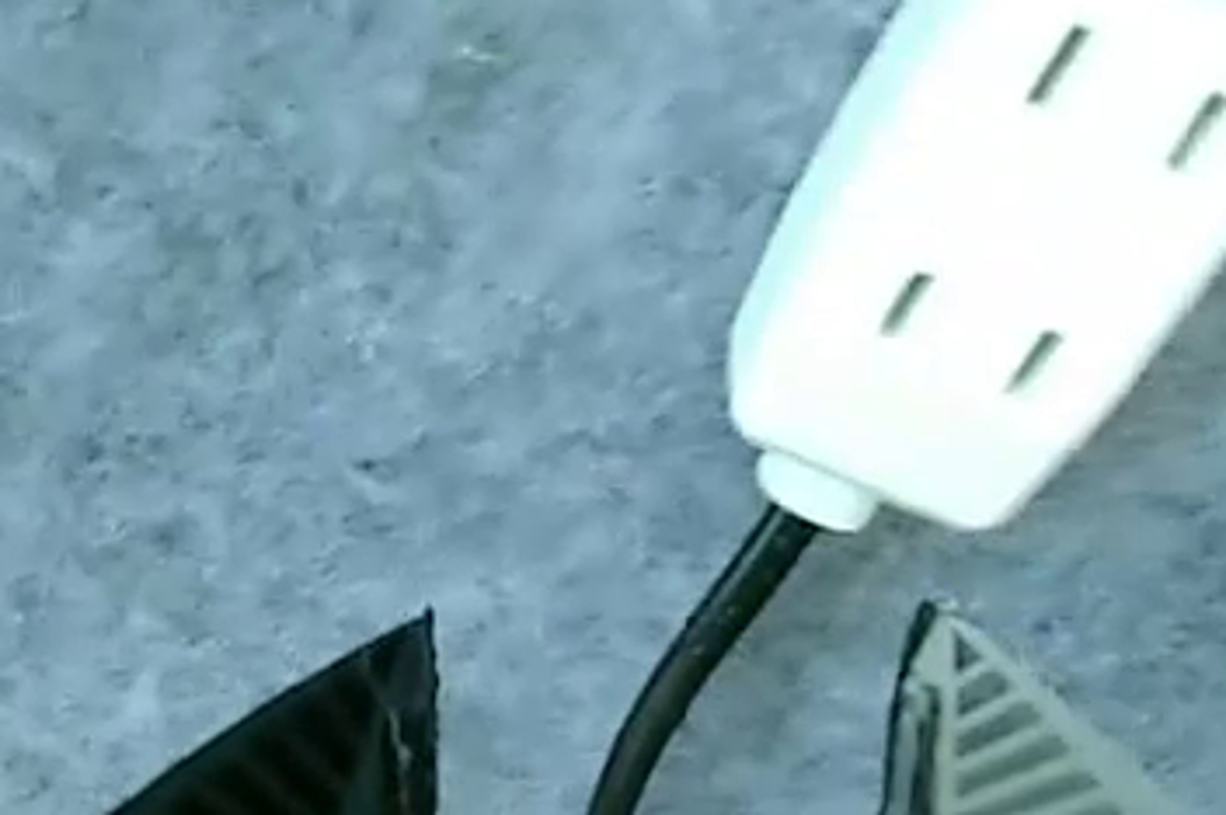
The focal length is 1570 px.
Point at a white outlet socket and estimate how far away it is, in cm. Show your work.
Pixel: (1032, 207)
Opposite edges: (823, 134), (1170, 333)
Apparent span = sqrt((1170 - 823)^2 + (333 - 134)^2) = 400 px
Real span ≈ 3.3 cm
Depth = focal length * real span / apparent span = 1570 * 3.3 / 400 = 13.0 cm
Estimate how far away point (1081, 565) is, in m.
0.167
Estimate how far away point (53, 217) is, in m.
0.147
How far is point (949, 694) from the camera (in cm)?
11.6
